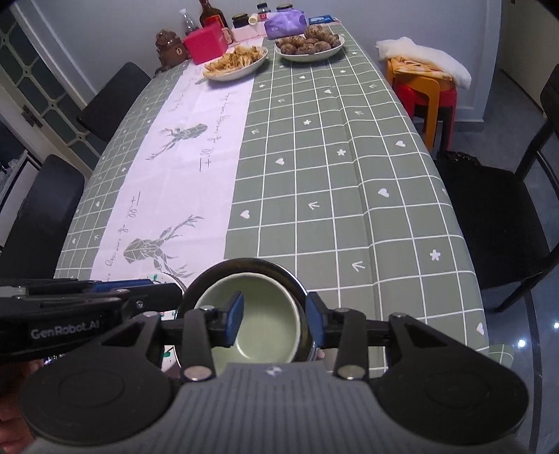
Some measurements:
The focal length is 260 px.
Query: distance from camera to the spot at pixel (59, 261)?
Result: 47.1 centimeters.
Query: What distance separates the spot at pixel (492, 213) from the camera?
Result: 56.0 centimeters.
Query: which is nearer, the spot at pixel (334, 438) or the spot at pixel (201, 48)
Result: The spot at pixel (334, 438).
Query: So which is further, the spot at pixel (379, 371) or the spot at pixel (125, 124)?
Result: The spot at pixel (125, 124).
